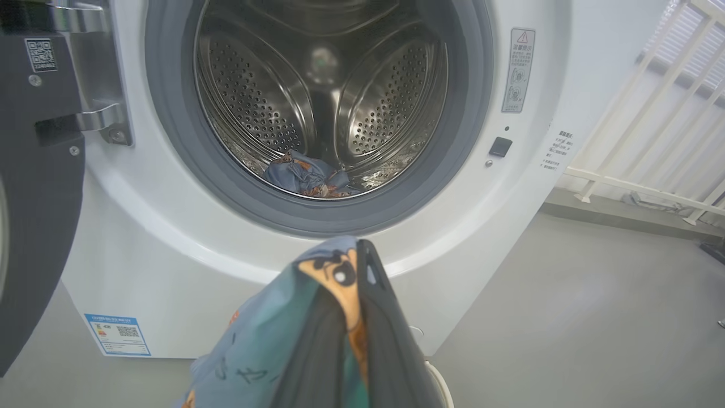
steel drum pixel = (318,85)
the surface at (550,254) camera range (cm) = 113.6
